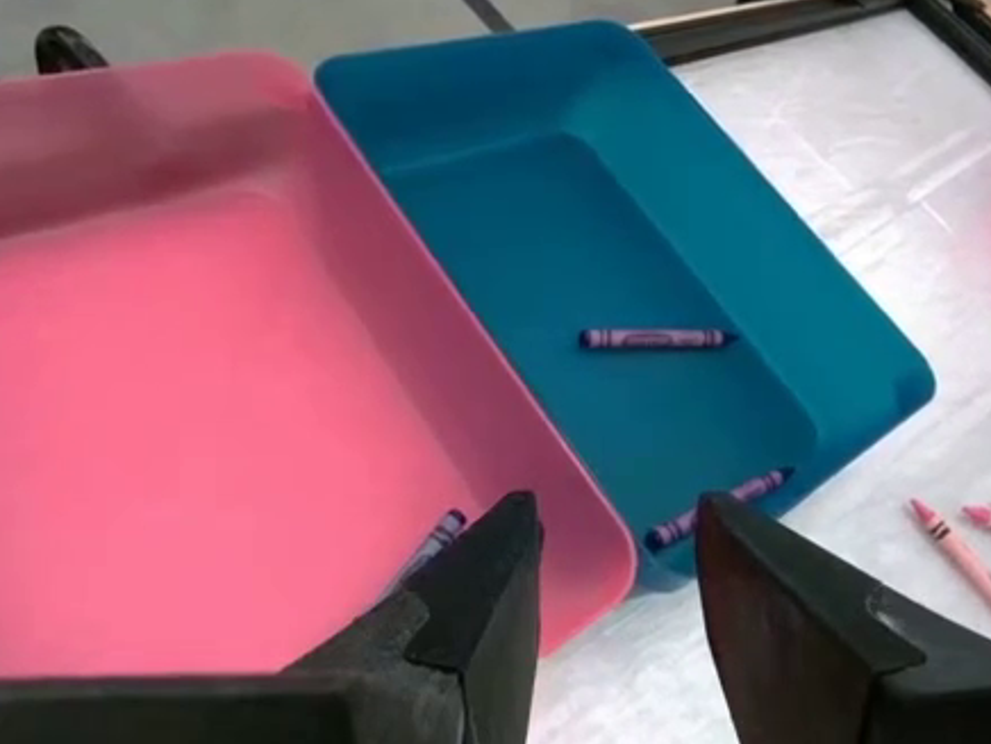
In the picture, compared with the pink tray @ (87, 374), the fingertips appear lower.
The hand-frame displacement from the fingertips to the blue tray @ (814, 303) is 12.4 centimetres right, 2.4 centimetres down and 27.3 centimetres forward.
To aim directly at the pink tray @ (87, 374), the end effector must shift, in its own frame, down.
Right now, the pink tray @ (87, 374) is 23.7 centimetres from the gripper tips.
